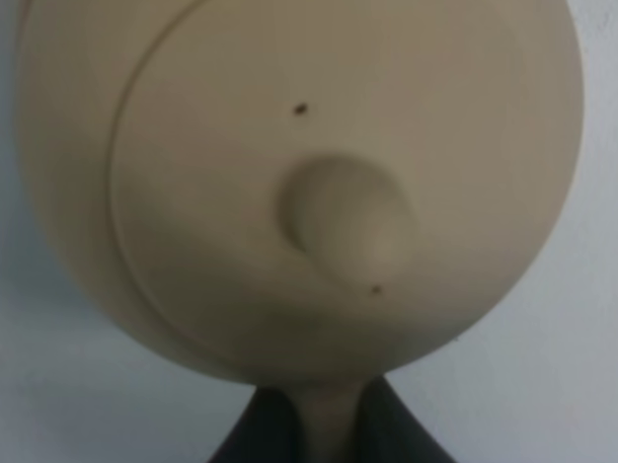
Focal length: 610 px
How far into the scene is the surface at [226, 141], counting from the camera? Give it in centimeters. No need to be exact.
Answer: I'd estimate 8 cm.
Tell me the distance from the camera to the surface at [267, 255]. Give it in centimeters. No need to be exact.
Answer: Close to 9 cm.
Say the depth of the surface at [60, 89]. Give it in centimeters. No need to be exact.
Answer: 8 cm from the camera.
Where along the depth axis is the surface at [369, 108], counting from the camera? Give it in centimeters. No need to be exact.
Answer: Roughly 8 cm from the viewpoint.
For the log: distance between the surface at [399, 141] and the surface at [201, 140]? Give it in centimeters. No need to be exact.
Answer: That's roughly 3 cm.
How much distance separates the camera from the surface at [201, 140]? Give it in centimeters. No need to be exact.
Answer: Around 8 cm.
